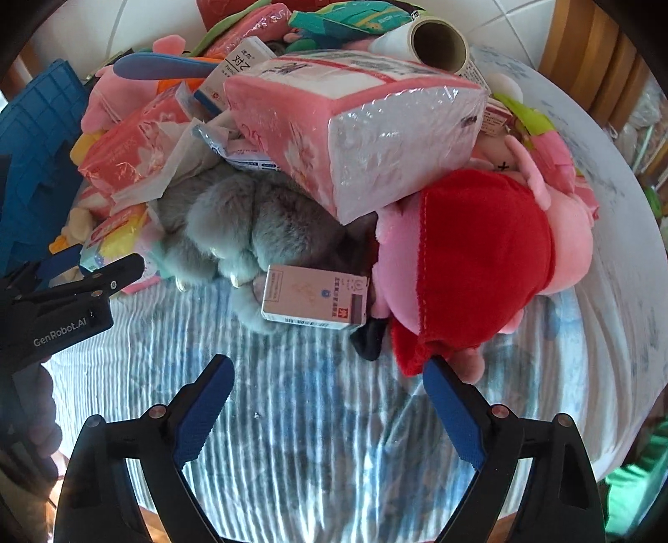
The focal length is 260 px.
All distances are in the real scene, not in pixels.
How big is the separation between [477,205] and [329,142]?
0.065 metres

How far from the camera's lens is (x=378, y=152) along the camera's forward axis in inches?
2.93

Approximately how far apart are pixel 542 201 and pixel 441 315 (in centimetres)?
8.6

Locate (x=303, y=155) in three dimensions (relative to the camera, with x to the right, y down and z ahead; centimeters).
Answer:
(-0.9, -4.5, 8.3)

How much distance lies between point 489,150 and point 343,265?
0.150 m

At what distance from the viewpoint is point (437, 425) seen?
141 mm

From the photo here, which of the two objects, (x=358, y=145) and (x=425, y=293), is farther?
(x=425, y=293)

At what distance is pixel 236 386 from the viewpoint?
166 mm

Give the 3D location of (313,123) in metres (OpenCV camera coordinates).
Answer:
(-0.005, -0.047, 0.065)

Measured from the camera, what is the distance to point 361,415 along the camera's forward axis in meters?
0.151

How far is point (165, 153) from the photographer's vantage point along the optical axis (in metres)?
0.136

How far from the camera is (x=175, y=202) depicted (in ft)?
0.514

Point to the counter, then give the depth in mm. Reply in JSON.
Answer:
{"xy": [317, 439], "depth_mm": 148}

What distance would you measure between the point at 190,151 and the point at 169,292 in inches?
4.95

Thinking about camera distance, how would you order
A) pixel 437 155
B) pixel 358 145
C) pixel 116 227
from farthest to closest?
1. pixel 116 227
2. pixel 437 155
3. pixel 358 145

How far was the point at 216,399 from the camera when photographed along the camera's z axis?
0.287ft

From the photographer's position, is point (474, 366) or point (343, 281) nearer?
point (474, 366)

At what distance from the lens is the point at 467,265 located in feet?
0.295
